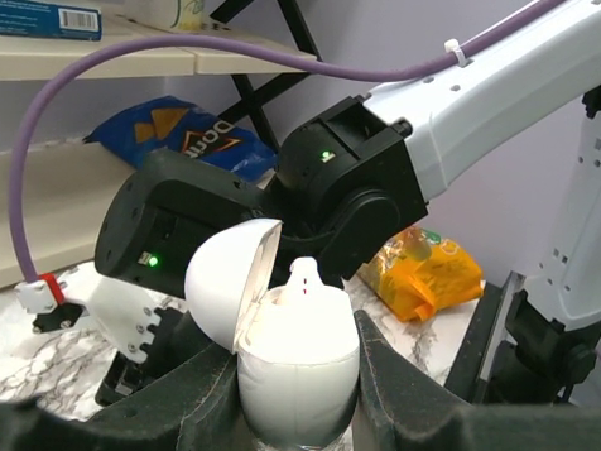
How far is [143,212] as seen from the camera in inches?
9.43

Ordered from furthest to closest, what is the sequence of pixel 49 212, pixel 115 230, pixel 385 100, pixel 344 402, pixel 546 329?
1. pixel 49 212
2. pixel 546 329
3. pixel 385 100
4. pixel 115 230
5. pixel 344 402

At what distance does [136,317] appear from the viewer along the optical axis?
0.313 metres

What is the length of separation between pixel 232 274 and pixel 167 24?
0.652 m

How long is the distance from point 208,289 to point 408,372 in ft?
0.142

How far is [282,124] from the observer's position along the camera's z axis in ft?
2.962

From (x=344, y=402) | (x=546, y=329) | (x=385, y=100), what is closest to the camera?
(x=344, y=402)

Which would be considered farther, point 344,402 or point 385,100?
point 385,100

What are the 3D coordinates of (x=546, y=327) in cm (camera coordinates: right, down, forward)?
(23.3, 9.7, 45.1)

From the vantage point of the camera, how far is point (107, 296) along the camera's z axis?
0.308 metres

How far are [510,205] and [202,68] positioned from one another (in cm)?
49.8

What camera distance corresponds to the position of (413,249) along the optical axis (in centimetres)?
64.4

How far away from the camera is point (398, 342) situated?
58.7 centimetres

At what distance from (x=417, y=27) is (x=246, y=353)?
74.1 centimetres

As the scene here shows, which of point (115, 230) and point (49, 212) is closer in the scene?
point (115, 230)

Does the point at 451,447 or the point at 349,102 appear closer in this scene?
the point at 451,447

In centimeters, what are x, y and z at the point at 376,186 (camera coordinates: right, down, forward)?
(4.1, -2.1, 26.3)

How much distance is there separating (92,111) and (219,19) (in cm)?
25.8

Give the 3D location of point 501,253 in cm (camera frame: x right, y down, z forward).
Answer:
(33.2, 4.6, 79.5)

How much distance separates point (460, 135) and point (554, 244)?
0.713 ft

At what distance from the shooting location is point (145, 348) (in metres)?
0.305

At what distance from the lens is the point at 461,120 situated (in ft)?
0.877

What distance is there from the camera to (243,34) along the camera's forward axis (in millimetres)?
789
